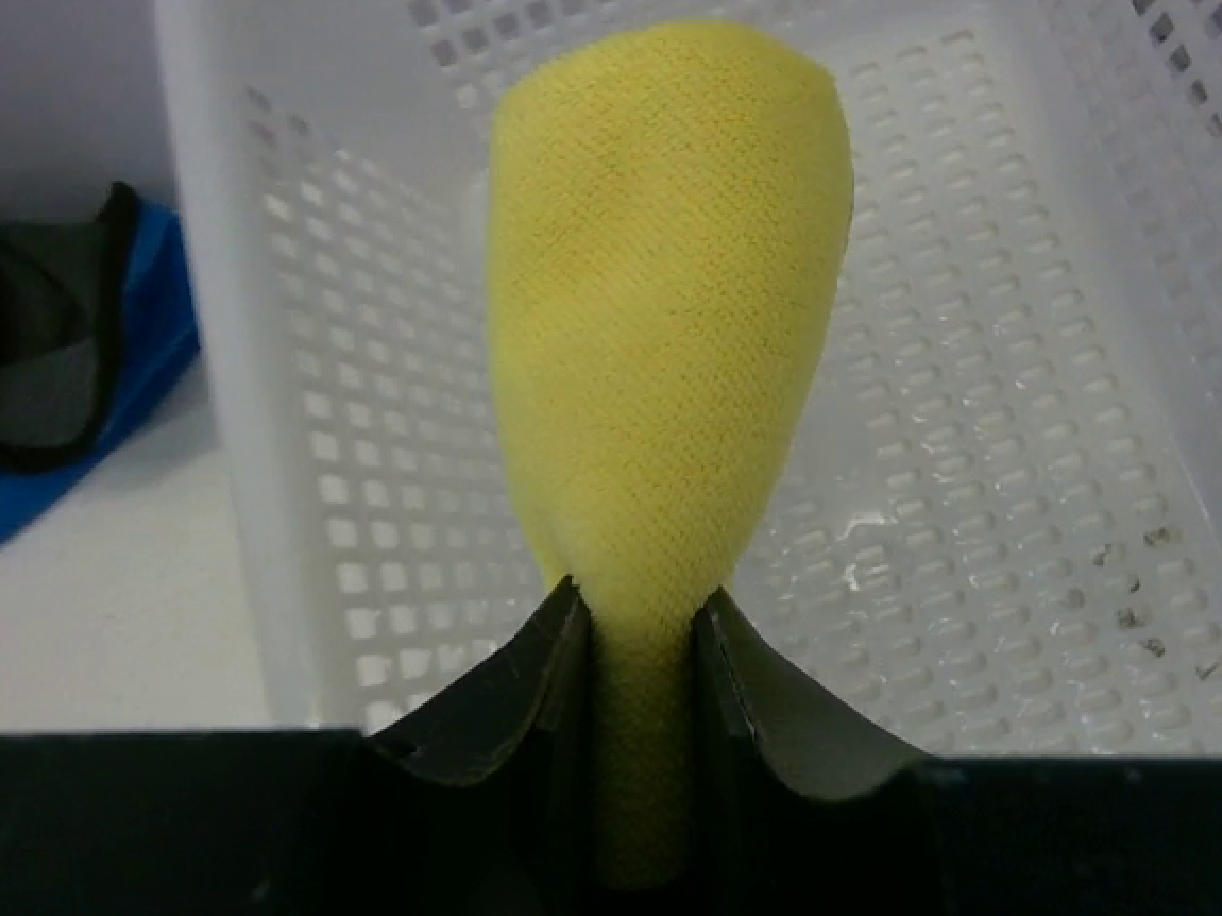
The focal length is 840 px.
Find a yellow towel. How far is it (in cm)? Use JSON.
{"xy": [668, 222], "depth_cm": 11.9}
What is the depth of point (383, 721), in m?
0.179
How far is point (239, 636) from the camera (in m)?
0.284
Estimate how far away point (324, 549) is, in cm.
17.9
